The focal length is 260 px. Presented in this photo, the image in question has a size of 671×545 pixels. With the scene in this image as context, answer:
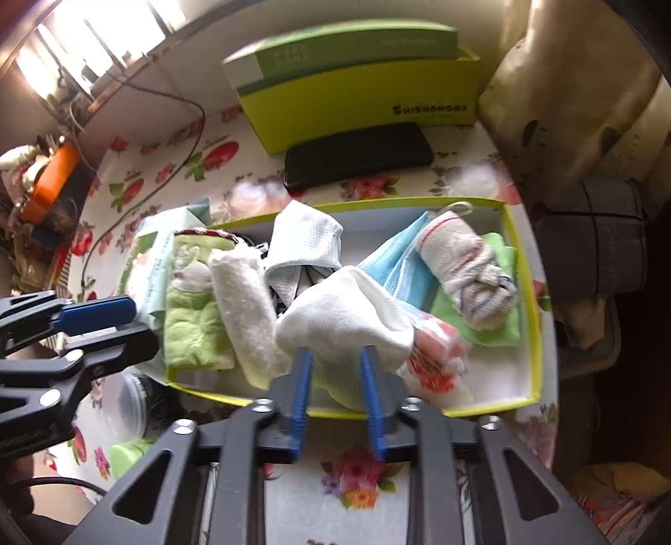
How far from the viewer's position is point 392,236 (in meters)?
0.215

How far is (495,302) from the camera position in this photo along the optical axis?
134mm

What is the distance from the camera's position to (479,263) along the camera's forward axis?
5.51 inches

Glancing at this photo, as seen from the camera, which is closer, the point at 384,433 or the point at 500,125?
the point at 384,433

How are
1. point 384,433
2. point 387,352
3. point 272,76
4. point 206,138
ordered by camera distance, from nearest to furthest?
point 384,433
point 387,352
point 272,76
point 206,138

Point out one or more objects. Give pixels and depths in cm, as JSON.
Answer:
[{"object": "white sock", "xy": [347, 316], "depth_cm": 12.5}]

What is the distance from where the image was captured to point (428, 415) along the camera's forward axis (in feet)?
0.232

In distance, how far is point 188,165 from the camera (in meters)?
0.371

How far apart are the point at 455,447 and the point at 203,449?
7.6cm

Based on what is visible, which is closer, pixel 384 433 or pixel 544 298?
pixel 384 433

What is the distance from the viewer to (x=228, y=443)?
0.057 m

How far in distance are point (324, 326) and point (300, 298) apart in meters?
0.020

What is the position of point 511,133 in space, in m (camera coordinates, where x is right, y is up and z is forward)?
(0.219, 0.177, 0.239)

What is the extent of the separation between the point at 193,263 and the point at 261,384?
104 millimetres

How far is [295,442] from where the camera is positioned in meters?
0.066

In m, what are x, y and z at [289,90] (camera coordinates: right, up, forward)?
(-0.048, 0.198, 0.230)

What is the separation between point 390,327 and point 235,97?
19.45 inches

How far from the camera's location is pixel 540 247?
1.156 ft
